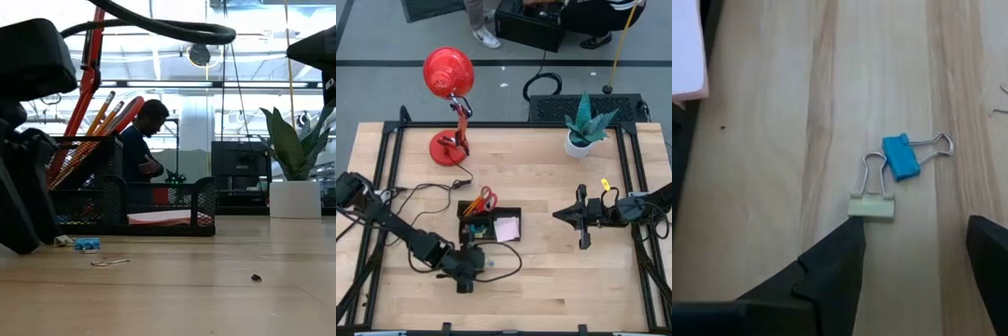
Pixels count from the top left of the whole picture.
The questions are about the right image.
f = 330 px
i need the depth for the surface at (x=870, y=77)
The surface at (x=870, y=77) appears at a camera distance of 0.13 meters.

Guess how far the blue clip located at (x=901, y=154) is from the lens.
The distance from the camera to the blue clip located at (x=901, y=154) is 0.11 meters.

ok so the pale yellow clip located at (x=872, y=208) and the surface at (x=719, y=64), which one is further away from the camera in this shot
Comparing how far the pale yellow clip located at (x=872, y=208) and the surface at (x=719, y=64) are from the camera, the farther is the surface at (x=719, y=64).

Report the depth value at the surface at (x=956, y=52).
The surface at (x=956, y=52) appears at a camera distance of 0.12 meters.

